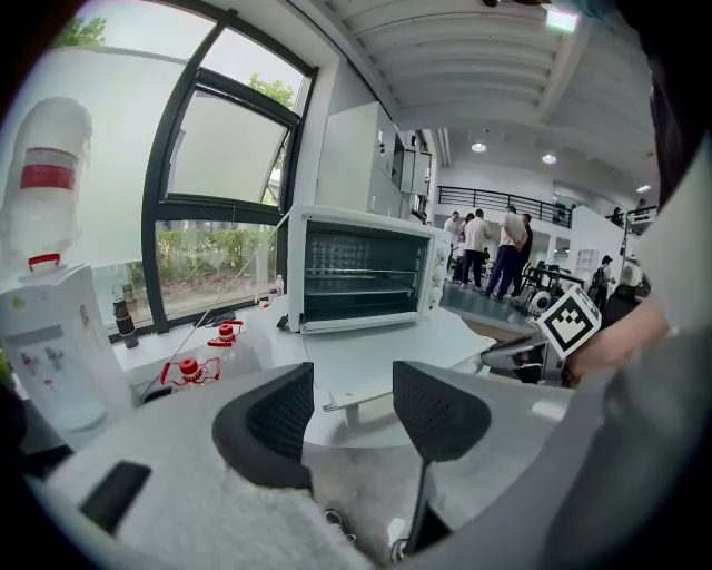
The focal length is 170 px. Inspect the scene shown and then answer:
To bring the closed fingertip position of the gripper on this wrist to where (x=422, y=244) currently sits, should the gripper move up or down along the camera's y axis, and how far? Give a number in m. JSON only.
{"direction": "up", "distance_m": 0.153}

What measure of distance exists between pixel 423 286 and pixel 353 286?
19.5 cm

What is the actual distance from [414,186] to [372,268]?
112.4 cm

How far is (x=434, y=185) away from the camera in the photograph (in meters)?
5.361

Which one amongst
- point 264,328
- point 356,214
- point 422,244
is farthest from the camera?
point 422,244

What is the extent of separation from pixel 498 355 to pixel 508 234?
3.282 metres

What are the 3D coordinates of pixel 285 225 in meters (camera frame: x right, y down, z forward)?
(-0.562, -0.439, 1.238)

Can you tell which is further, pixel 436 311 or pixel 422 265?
pixel 436 311

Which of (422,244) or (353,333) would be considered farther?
(422,244)

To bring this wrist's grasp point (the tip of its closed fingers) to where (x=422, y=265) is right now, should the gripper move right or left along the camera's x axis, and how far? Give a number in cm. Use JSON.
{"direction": "right", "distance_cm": 17.5}

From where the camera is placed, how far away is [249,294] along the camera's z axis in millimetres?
1226

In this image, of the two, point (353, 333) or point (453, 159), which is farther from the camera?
point (453, 159)

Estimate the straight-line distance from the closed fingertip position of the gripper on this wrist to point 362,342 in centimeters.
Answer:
25.0

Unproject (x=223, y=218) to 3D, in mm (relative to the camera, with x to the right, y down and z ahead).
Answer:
(-811, -378, 829)

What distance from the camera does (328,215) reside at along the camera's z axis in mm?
297

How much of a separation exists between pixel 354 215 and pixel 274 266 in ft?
4.081

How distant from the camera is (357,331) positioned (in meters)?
0.395

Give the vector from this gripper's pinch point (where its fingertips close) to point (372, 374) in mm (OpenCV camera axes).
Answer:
(18, 98, 137)

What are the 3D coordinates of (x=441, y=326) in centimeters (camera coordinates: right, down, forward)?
(25.3, 13.8, 45.8)

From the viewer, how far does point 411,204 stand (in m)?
1.625

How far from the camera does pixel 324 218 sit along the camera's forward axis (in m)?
0.299

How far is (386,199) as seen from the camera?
1099 mm

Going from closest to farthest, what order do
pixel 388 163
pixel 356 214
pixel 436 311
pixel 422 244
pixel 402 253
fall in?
pixel 356 214 < pixel 422 244 < pixel 402 253 < pixel 436 311 < pixel 388 163

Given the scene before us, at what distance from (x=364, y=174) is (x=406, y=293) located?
2.513 ft

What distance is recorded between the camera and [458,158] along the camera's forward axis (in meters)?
4.748

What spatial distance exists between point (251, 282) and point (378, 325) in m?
1.246

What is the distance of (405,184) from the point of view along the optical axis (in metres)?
1.291
